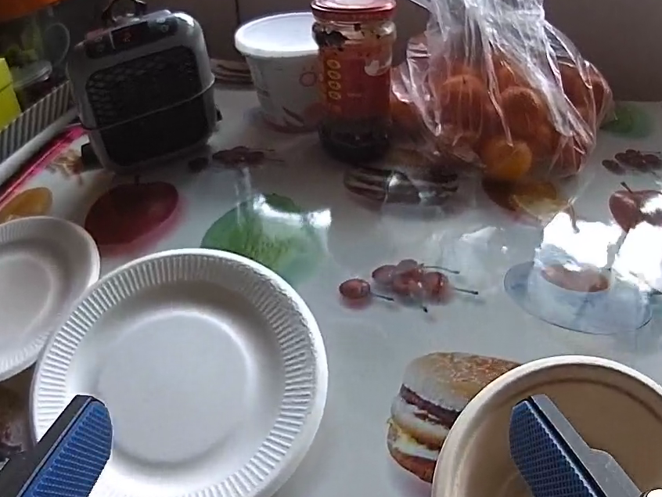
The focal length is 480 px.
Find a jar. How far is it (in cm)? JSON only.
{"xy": [354, 27], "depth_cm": 32.3}
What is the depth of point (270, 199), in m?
0.377
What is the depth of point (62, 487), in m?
0.081
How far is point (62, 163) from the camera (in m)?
0.450
